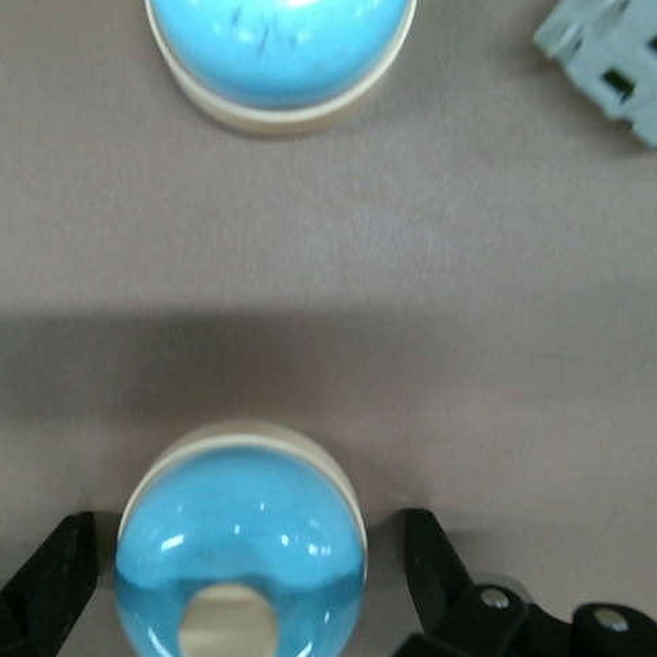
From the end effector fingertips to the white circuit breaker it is 15.5cm.
